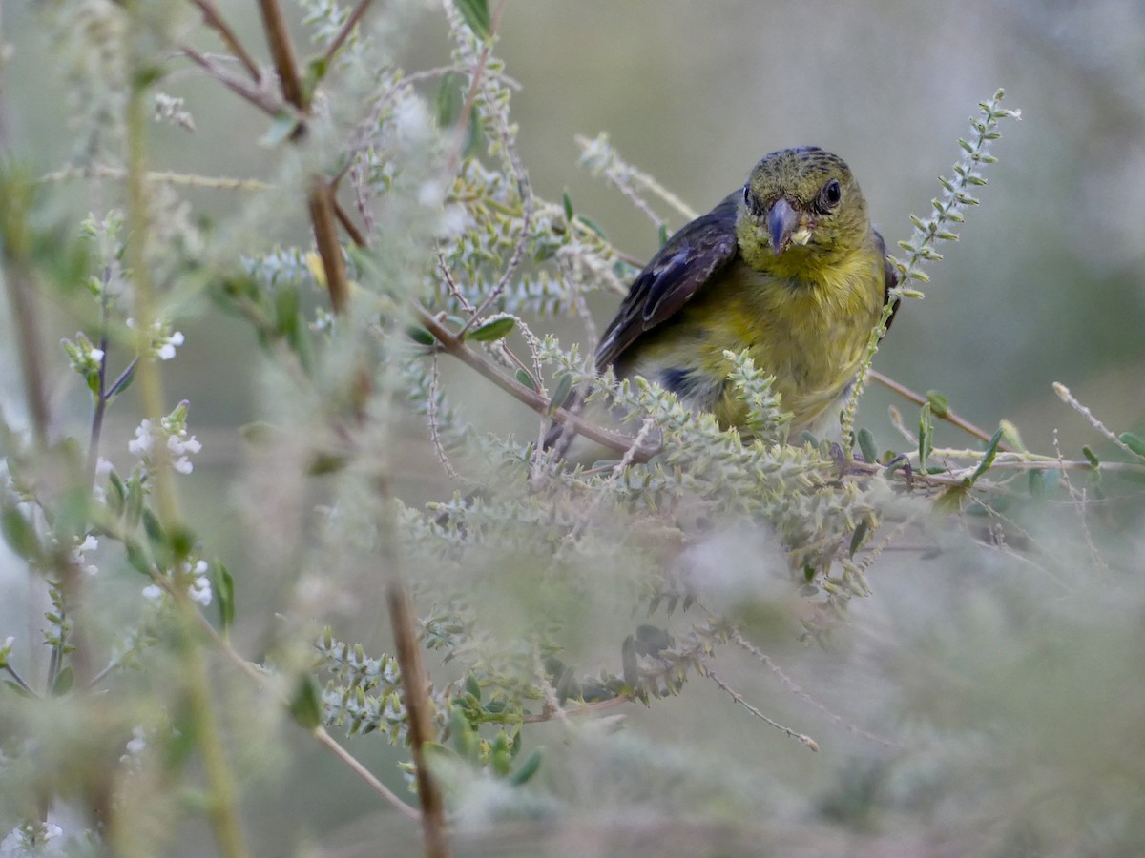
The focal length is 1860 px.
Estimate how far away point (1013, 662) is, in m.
0.309
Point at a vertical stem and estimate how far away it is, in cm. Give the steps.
Position in the image: (328, 244)
Edge pixels: (319, 178), (342, 314)
Span in pixels = √((342 - 319)² + (314 - 178)²) = 138 px
Actual span ≈ 2.4 cm
Distance = focal length · actual span / span in pixels = 1860 · 2.4 / 138 = 32.3 cm
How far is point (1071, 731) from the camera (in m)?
0.303
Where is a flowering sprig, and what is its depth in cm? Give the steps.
Position in the image: (166, 439)
Edge pixels: (127, 447), (194, 436)
Span in pixels = √((194 - 127)² + (447 - 436)²) = 68 px
Actual span ≈ 1.3 cm
Distance = focal length · actual span / span in pixels = 1860 · 1.3 / 68 = 35.6 cm
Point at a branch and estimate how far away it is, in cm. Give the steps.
Position in the image: (523, 391)
Edge pixels: (413, 311), (647, 459)
Span in pixels = √((647 - 413)² + (459 - 311)²) = 277 px
Actual span ≈ 6.0 cm
Distance = focal length · actual span / span in pixels = 1860 · 6.0 / 277 = 40.3 cm
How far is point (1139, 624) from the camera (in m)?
0.315
